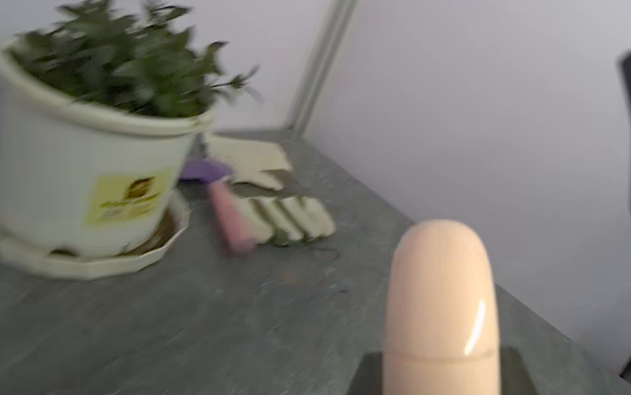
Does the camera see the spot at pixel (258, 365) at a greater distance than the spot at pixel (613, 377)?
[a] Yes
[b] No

[b] No

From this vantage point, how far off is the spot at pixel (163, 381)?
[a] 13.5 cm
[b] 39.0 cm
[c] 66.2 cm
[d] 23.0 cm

[b] 39.0 cm

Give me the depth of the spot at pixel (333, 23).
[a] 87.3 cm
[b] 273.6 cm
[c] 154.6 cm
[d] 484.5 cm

[a] 87.3 cm

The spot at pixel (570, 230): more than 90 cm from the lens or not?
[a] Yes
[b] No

[b] No

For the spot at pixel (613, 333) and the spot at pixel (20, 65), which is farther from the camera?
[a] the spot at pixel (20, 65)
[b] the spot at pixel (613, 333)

[b] the spot at pixel (613, 333)

